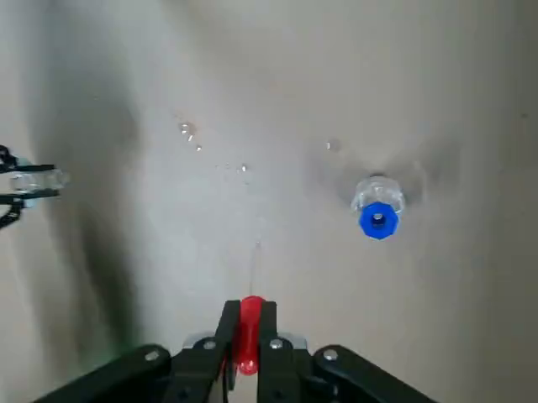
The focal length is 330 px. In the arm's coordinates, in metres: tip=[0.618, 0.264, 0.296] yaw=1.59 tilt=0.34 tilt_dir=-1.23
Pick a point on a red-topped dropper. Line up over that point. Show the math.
Red-topped dropper: at (247, 333)
Spot straight below the gripper: (336, 197)
Gap right in the picture ≈ 0.005 m (as if seen from straight overhead; perspective puts the point's pixel left of the landing spot)
Gap up in the picture ≈ 0.004 m
Picture right, in the arm's axes = (cos(yaw), sin(yaw)) = (cos(1.59), sin(1.59)) = (-0.019, 1.000)
Picture up, in the arm's axes = (-sin(yaw), cos(yaw)) = (-1.000, -0.019)
Move = gap right · picture right + gap up · picture up = 0.005 · (-0.019, 1.000) + 0.004 · (-1.000, -0.019) = (-0.004, 0.005) m
New position = tip + move = (0.618, 0.264) + (-0.004, 0.005) = (0.614, 0.269) m
Length of the move = √((-0.004)² + 0.005²) = 0.006 m
Already lined up (within 0.02 m)? 0.006 < 0.02, so yes
